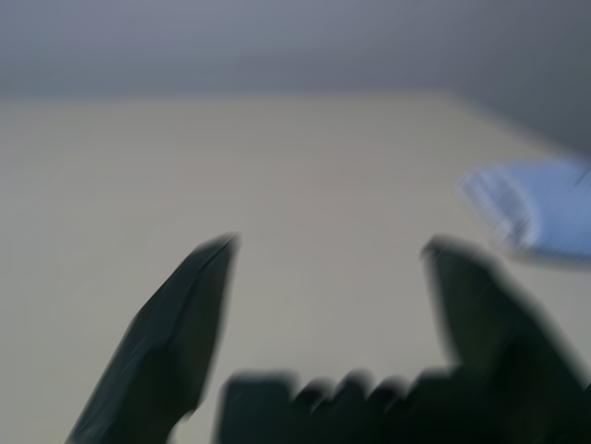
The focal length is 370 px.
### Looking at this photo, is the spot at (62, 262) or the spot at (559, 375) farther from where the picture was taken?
spot at (62, 262)

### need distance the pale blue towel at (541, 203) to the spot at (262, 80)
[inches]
23.8

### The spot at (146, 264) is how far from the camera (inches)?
11.7

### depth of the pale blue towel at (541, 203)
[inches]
12.8

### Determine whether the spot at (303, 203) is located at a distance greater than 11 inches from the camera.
yes

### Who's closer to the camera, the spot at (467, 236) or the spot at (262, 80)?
spot at (467, 236)

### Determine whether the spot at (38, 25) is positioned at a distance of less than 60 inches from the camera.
yes

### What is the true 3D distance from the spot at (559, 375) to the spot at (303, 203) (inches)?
13.1

